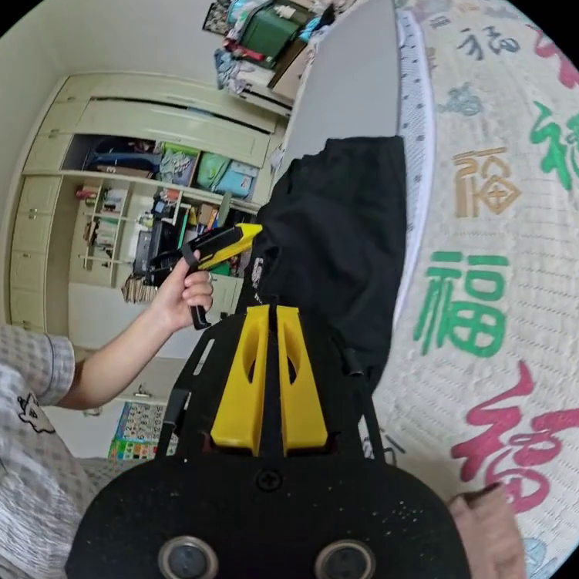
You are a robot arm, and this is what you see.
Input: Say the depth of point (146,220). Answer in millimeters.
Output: 2320
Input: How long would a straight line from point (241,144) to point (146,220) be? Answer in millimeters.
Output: 1491
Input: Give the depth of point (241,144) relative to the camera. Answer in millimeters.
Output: 2242
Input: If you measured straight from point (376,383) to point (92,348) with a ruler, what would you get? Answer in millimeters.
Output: 3777
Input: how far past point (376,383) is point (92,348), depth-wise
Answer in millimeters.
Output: 2078
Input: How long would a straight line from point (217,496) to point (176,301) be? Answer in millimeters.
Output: 334
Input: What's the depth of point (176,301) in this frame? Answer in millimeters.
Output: 322
